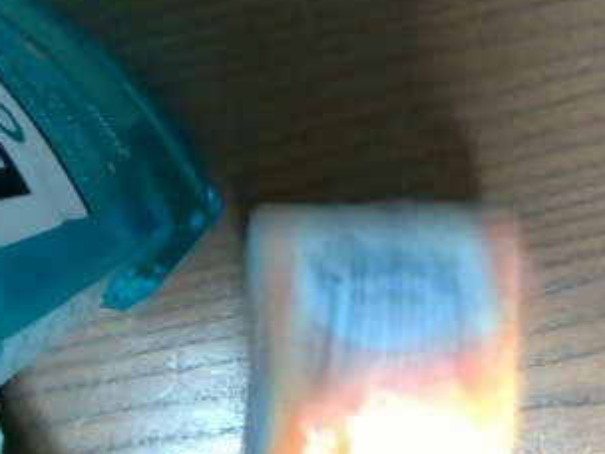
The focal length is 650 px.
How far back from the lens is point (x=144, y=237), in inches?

4 in

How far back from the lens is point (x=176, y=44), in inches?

5 in

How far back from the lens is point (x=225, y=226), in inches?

6 in

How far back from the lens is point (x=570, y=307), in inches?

6 in

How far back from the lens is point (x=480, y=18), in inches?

5 in

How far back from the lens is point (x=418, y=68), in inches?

6 in

